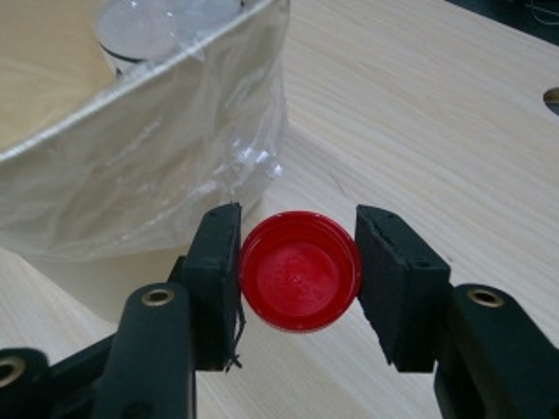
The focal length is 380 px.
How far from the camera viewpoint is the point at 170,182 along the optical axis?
0.500 feet

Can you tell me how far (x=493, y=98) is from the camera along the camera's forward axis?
34.4 cm

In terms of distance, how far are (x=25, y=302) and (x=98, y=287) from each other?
83 mm

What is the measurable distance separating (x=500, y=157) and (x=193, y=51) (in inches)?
10.58

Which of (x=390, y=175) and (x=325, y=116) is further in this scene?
(x=325, y=116)

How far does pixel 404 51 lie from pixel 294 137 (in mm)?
167

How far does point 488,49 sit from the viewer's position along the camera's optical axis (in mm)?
388

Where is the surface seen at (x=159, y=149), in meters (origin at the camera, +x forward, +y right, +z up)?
(0.136, -0.043, 0.022)

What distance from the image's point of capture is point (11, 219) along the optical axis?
0.365 ft

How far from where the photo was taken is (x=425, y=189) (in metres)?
0.281

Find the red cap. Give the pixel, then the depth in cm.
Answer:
(299,271), 9.4 cm

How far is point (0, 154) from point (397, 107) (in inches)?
11.93

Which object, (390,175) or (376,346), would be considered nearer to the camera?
(376,346)

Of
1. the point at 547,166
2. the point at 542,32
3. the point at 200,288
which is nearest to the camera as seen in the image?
the point at 200,288

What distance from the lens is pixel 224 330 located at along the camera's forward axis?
0.075m

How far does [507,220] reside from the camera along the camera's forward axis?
268 mm

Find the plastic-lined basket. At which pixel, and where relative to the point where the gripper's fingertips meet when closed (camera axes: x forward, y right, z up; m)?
(114,175), offset (0.014, -0.060, 0.018)

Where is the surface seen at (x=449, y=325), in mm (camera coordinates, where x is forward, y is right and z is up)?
(71, 31, -21)

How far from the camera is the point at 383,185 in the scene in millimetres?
281
